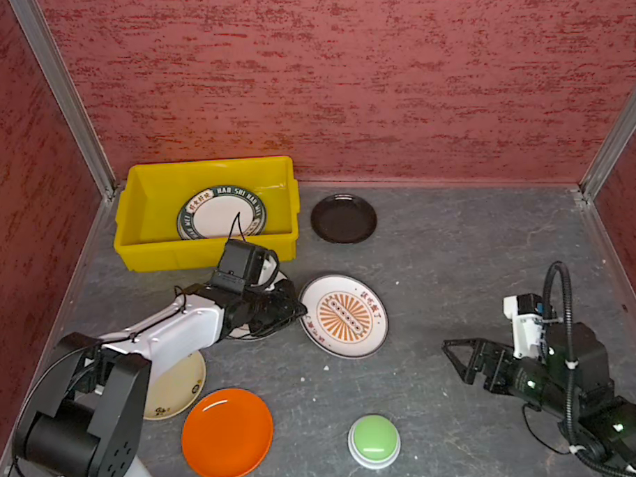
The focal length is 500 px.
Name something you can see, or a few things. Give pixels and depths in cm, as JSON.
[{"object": "small black dish", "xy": [342, 217], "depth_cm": 116.7}, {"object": "green push button", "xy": [374, 441], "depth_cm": 83.2}, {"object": "yellow plastic bin", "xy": [148, 237], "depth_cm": 113.0}]
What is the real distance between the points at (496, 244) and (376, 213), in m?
0.280
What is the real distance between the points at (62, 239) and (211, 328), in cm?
61.9
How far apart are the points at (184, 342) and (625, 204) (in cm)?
103.7
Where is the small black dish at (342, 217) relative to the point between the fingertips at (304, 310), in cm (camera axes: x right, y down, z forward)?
7.6, -17.9, 24.1
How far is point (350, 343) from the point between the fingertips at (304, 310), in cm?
10.4
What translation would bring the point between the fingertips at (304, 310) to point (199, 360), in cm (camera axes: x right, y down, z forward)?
-19.2, 9.2, 0.2
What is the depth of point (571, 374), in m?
0.585
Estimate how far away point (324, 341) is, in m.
0.906
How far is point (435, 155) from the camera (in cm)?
122.4
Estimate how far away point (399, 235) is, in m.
1.152
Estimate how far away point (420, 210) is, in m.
1.208
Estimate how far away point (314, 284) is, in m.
0.965
